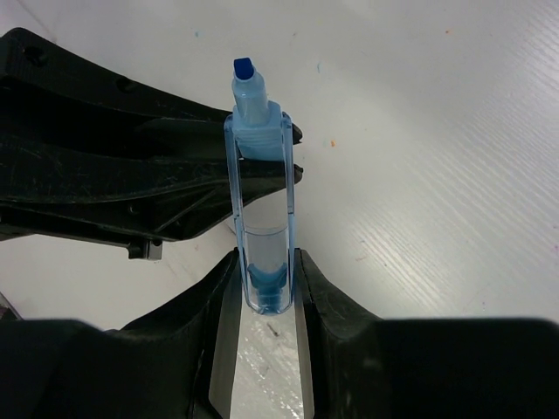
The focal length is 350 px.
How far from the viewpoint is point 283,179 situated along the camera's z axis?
0.143 m

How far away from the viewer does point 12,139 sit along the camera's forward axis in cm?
11.9

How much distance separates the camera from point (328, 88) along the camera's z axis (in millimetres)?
291

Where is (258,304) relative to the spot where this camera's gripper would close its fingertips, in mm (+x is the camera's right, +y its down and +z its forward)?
(-5, 21, 1)

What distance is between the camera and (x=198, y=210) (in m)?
0.186

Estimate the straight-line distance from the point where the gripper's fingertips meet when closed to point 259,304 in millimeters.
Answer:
21

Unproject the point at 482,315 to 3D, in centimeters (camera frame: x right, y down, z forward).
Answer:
(16.3, 8.4, 27.7)

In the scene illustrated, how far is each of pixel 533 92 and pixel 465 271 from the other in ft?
0.452

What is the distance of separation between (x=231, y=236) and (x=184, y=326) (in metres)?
0.303

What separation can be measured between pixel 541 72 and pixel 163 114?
0.790 ft

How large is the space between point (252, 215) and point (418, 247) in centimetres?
19.4

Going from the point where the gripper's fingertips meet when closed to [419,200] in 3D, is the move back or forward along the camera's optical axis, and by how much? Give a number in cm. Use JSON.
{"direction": "forward", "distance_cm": 13.0}

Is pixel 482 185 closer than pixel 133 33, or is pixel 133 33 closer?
pixel 482 185

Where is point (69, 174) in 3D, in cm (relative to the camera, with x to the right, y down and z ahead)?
(-7.8, -1.4, 12.6)

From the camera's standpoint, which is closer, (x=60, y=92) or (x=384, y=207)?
(x=60, y=92)

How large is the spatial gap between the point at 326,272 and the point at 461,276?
117mm

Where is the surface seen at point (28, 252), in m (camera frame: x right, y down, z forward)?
(-0.431, 0.069, 0.582)

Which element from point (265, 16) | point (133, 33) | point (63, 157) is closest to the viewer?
point (63, 157)

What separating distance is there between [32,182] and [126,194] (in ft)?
0.100

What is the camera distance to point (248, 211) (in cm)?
14.5

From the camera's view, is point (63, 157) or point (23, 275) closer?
point (63, 157)

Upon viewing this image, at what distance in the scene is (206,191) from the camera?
165 millimetres

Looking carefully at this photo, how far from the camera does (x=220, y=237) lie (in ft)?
1.239

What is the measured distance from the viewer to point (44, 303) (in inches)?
23.50

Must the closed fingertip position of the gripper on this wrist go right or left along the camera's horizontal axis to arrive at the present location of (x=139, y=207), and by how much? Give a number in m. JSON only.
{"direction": "left", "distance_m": 0.063}

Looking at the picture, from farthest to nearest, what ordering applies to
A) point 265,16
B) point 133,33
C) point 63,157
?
point 133,33, point 265,16, point 63,157

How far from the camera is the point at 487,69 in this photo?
238 mm
